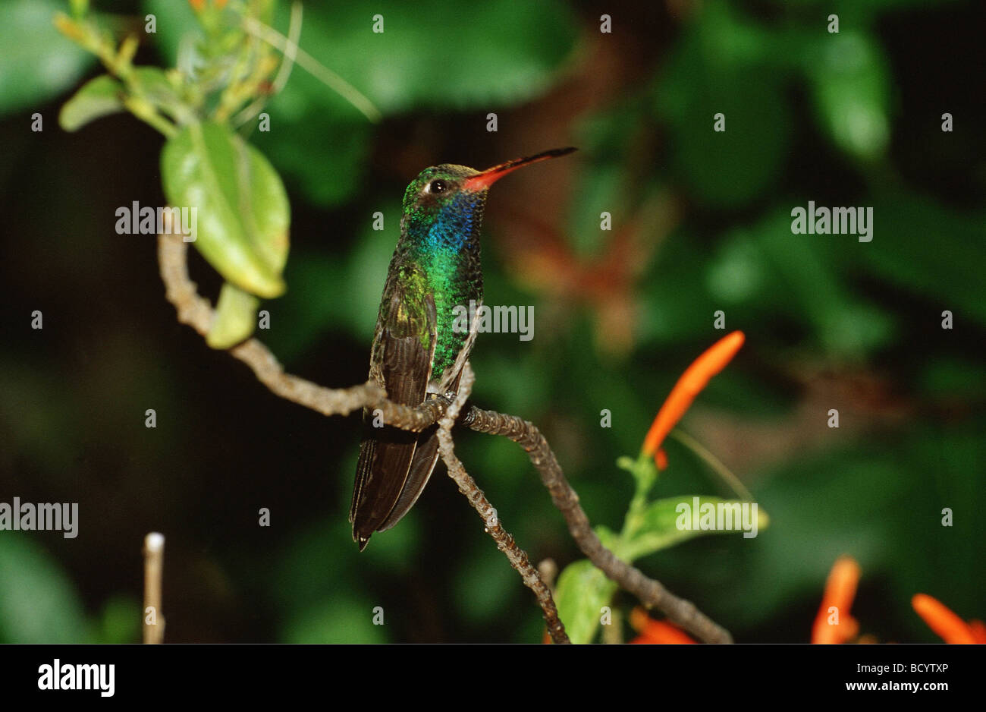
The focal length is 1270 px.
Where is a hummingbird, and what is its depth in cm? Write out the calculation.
Position in the image: (423, 330)
Edge pixels: (361, 549), (464, 168)
Apparent span = √((464 − 361)² + (549 − 168)²) = 395 px
Physical span ≈ 8.4 cm
Depth = focal length × physical span ÷ apparent span = 1270 × 8.4 ÷ 395 = 27.0 cm
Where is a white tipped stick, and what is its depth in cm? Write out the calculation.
Position in the image: (153, 587)
Edge pixels: (153, 642), (154, 531)
Apparent span = √((154 − 153)² + (642 − 531)²) = 111 px
Physical span ≈ 2.1 cm
Depth = focal length × physical span ÷ apparent span = 1270 × 2.1 ÷ 111 = 24.0 cm
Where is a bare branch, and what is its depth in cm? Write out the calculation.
Position in the image: (493, 516)
Edge pixels: (446, 411), (558, 642)
Apparent span = √((558 − 446)² + (642 − 411)²) = 257 px
Physical span ≈ 4.8 cm
Depth = focal length × physical span ÷ apparent span = 1270 × 4.8 ÷ 257 = 23.7 cm
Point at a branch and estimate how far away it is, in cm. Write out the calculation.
Position in the image: (422, 420)
Edge pixels: (158, 259), (730, 637)
Apparent span = √((730 − 158)² + (637 − 259)²) = 686 px
Physical span ≈ 12.6 cm
Depth = focal length × physical span ÷ apparent span = 1270 × 12.6 ÷ 686 = 23.3 cm
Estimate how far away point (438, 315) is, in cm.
27.0
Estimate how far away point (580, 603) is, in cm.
28.3
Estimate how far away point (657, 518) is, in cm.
29.7
